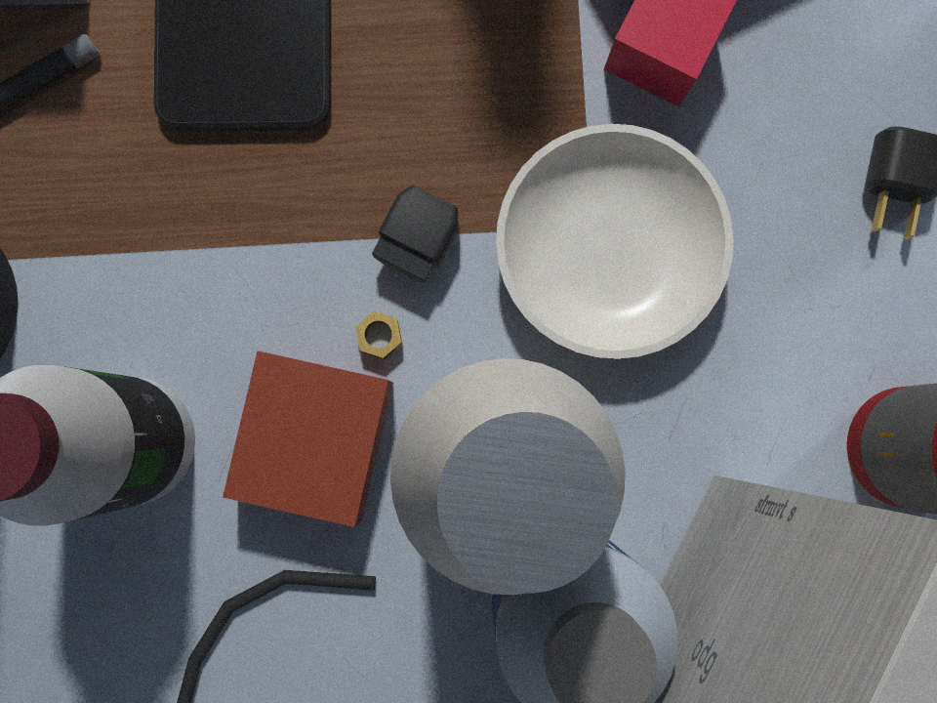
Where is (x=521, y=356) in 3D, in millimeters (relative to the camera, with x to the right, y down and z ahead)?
(21, 2, 407)

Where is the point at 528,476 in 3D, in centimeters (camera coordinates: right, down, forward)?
(1.0, 2.1, 17.4)

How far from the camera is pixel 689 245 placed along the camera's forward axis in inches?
15.87

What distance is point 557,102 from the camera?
414 millimetres

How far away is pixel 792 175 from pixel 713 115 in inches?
1.52

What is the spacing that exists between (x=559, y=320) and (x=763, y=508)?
0.111 meters

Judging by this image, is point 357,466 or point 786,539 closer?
point 786,539

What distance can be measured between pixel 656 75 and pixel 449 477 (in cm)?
26.5

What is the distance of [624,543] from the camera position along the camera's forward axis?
0.402 metres

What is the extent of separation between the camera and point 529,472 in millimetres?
175

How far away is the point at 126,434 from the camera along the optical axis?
32.6cm

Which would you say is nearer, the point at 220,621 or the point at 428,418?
the point at 428,418

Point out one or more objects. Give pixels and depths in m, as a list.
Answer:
- bottle (589, 637): 0.285 m
- plug (903, 172): 0.393 m

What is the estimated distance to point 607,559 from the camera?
31.8 cm

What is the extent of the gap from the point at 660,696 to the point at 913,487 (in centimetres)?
11.2

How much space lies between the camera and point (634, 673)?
0.284 metres

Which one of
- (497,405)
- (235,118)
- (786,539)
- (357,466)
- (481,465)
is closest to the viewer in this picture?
(481,465)

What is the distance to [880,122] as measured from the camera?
41.4 centimetres
